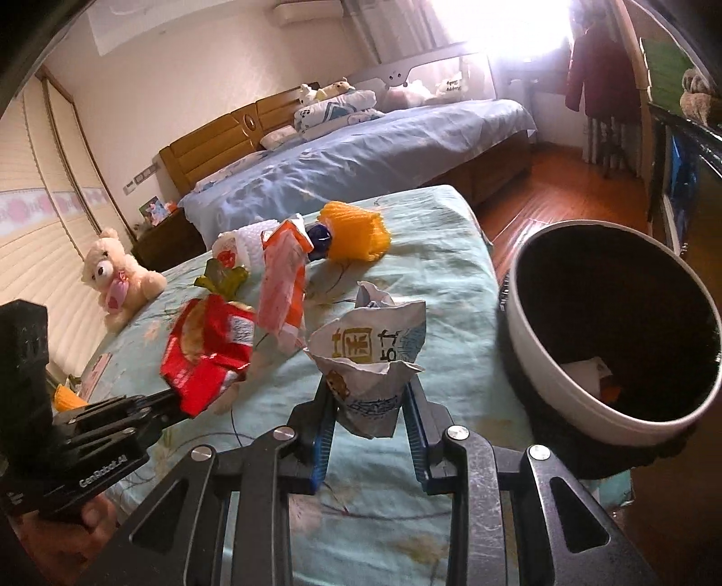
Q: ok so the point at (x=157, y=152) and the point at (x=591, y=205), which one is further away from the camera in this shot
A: point at (x=157, y=152)
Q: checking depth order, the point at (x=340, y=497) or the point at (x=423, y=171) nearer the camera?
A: point at (x=340, y=497)
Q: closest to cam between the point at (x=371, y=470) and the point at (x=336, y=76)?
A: point at (x=371, y=470)
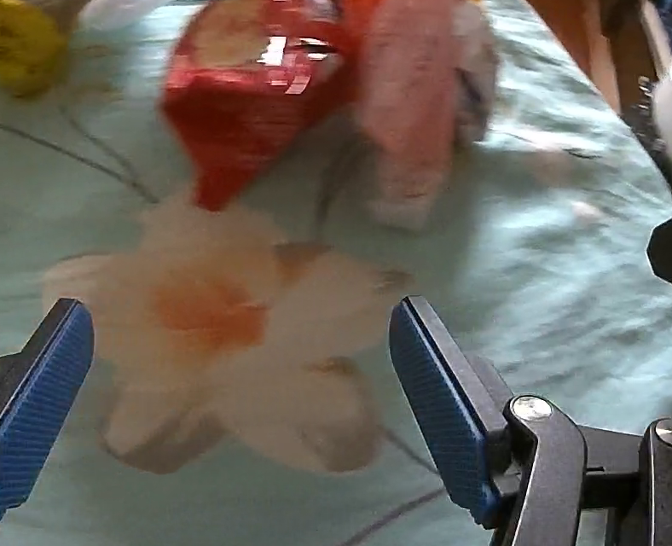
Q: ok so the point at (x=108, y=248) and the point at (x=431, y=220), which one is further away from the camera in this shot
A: point at (x=431, y=220)
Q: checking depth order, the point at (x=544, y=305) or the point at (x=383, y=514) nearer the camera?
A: point at (x=383, y=514)
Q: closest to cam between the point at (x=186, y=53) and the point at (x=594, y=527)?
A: point at (x=594, y=527)
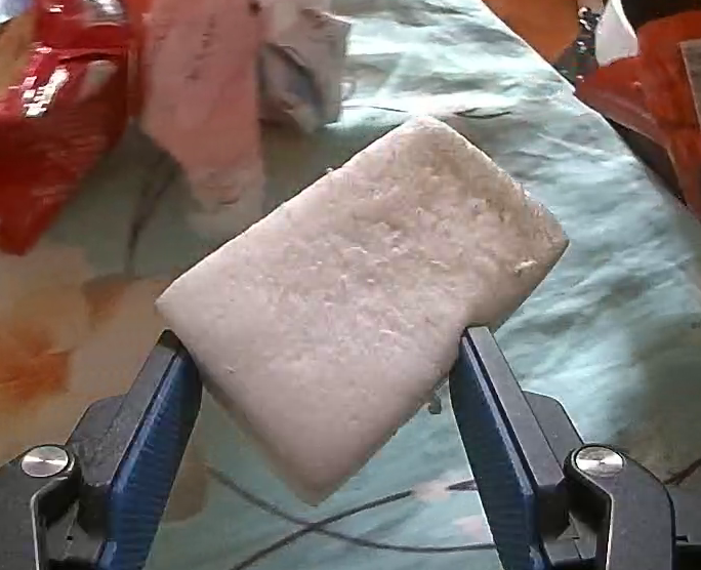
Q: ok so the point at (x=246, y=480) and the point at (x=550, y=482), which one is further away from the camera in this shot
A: point at (x=246, y=480)
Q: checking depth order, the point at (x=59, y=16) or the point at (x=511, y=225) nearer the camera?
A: point at (x=511, y=225)
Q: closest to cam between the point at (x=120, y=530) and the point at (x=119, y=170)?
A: point at (x=120, y=530)
